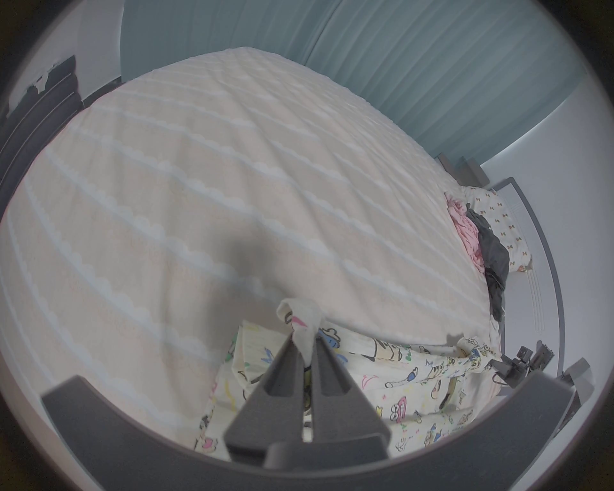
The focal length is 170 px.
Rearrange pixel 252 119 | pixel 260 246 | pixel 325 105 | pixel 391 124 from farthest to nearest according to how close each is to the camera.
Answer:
pixel 391 124, pixel 325 105, pixel 252 119, pixel 260 246

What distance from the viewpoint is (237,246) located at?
6.62 inches

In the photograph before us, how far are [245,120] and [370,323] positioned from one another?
15.16 inches

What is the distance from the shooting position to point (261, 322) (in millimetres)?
149

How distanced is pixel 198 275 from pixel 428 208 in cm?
58.7

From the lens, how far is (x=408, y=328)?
8.93 inches

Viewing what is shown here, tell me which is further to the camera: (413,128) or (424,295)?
(413,128)

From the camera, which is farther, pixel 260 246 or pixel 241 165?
pixel 241 165

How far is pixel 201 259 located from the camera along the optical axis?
5.81 inches

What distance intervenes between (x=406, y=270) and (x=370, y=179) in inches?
8.04

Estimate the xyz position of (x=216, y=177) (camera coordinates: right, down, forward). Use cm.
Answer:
(-11.4, -8.6, 18.6)

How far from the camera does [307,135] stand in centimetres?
30.0

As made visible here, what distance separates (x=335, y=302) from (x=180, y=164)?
0.871 ft

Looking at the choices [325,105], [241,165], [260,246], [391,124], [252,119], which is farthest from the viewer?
[391,124]

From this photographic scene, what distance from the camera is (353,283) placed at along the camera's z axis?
0.695 feet

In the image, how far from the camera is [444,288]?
321 millimetres

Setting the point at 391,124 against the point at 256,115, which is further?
the point at 391,124

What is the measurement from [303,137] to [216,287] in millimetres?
303

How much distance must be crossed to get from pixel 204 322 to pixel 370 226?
26.6cm

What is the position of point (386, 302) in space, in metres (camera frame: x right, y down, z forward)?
(0.119, 0.085, 0.225)

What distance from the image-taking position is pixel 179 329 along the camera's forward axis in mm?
117

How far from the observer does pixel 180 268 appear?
0.136 meters

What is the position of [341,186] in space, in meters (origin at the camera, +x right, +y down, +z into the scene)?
(0.060, -0.103, 0.276)
